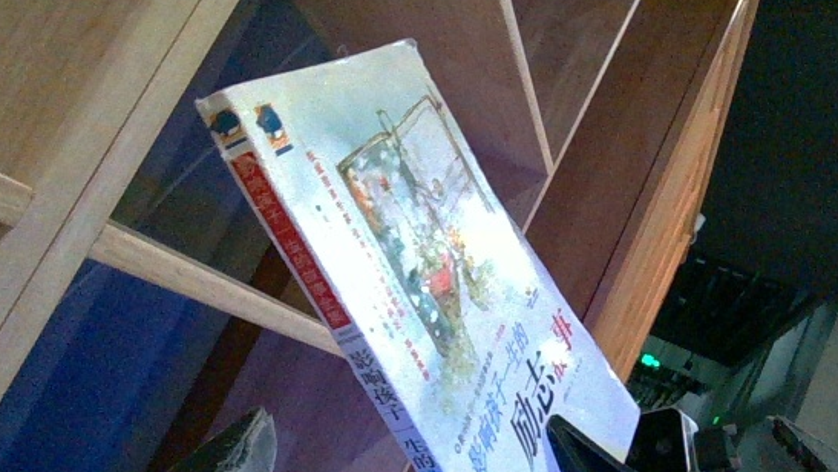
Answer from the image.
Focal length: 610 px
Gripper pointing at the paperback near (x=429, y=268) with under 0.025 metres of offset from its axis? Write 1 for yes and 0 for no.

0

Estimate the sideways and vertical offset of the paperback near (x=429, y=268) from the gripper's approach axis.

left: 0.020 metres, then down: 0.034 metres

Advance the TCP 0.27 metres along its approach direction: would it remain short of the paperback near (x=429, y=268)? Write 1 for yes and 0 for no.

0

